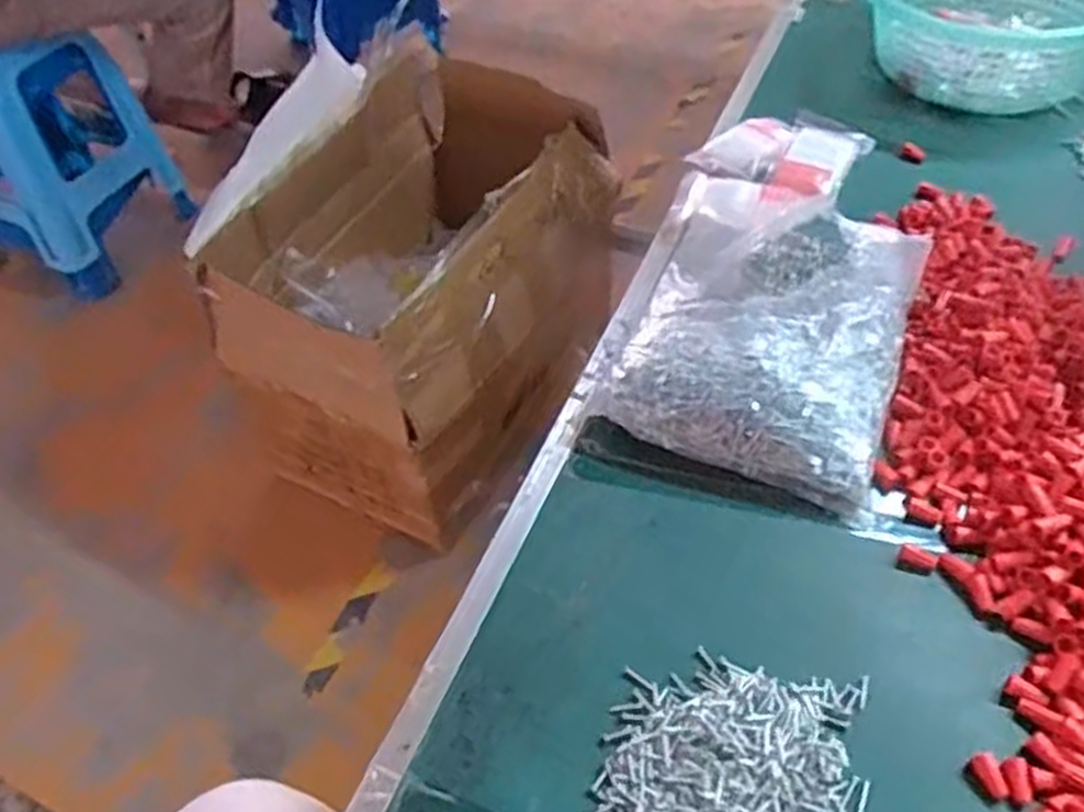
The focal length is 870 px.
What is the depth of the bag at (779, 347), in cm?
67.8
